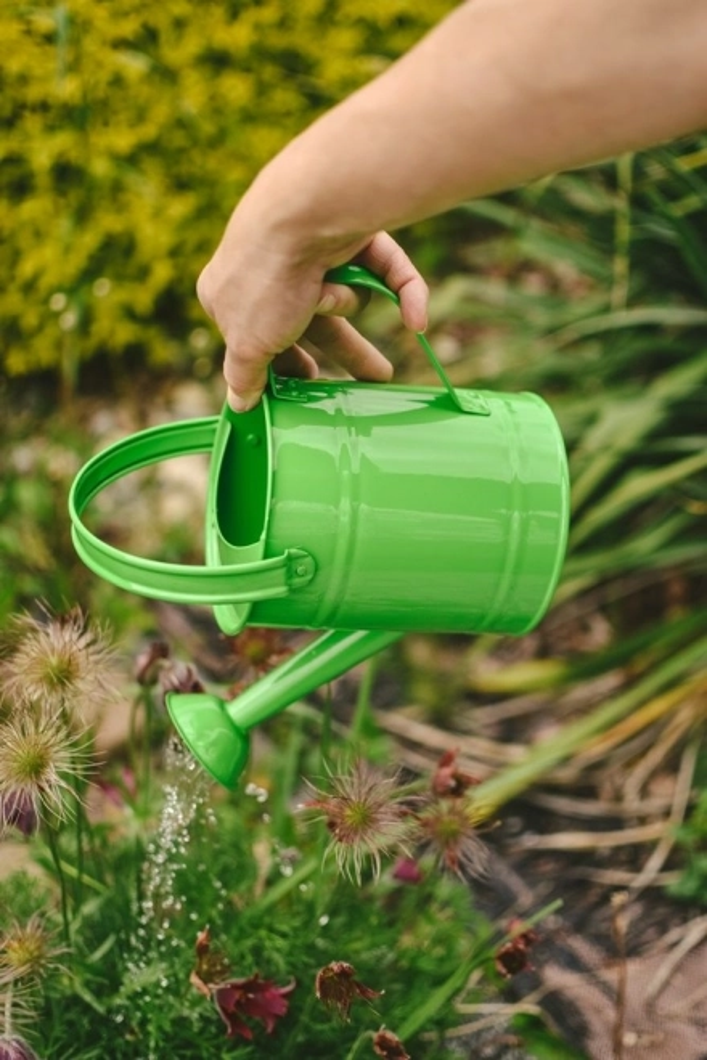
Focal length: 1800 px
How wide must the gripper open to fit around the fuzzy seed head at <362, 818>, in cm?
4.9 cm.
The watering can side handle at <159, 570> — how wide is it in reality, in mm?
96 mm.
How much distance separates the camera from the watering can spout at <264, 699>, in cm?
83.8 cm.
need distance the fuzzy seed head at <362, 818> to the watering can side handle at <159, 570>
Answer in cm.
14.1 cm.
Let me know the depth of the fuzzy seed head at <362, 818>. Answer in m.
0.787 m.
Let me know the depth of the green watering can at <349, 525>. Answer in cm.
79.0 cm.
